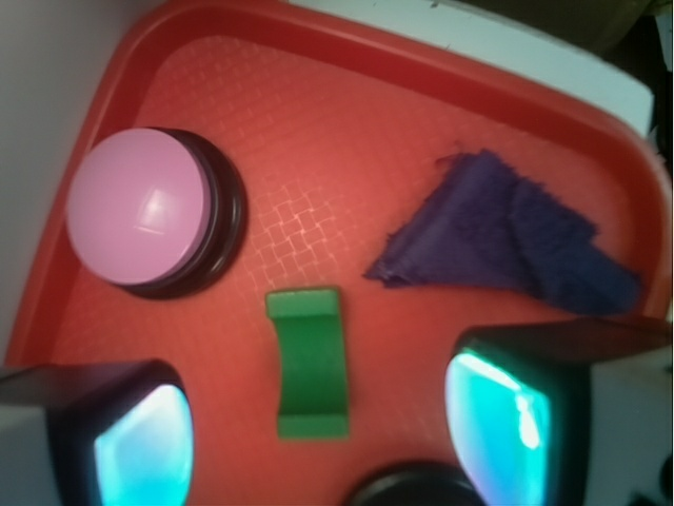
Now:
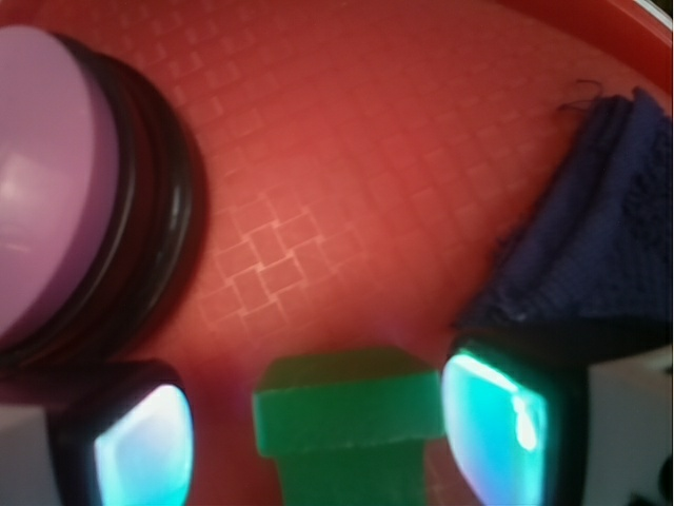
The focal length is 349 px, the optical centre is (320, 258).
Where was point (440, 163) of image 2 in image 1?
[367, 192]
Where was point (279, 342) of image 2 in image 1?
[281, 281]
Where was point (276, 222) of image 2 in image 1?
[281, 222]
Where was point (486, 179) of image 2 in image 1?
[391, 201]
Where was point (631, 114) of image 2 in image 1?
[473, 165]
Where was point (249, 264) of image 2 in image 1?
[267, 242]
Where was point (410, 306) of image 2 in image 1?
[346, 266]
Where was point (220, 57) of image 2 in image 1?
[254, 131]
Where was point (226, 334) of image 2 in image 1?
[256, 276]
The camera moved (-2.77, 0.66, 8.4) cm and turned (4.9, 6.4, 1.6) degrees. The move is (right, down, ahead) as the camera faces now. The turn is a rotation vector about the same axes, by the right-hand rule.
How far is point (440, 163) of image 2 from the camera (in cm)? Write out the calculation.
Match in image 1: (367, 192)
Lens distortion: small
Corrected for the turn = (367, 192) rotated by (-4.9, -6.4, -1.6) degrees = (326, 222)
Shift in x = 326 - 440 = -114 px
Pixels from centre = 326 - 320 = 6 px
Depth = (focal length × move right - pixels from centre × move ahead) / shift = (349 × (-2.77) - 6 × 8.4) / (-114) = (-966.73 - 50.4) / (-114) = -1017.13 / (-114) = 8.9 cm
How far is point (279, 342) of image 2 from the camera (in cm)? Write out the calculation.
Match in image 1: (281, 281)
Lens distortion: small
Corrected for the turn = (281, 281) rotated by (-4.9, -6.4, -1.6) degrees = (241, 314)
Shift in x = 241 - 279 = -38 px
Pixels from centre = 241 - 320 = -79 px
Depth = (focal length × move right - pixels from centre × move ahead) / shift = (349 × (-2.77) - (-79) × 8.4) / (-38) = (-966.73 - (-663.6)) / (-38) = -303.13 / (-38) = 8.0 cm
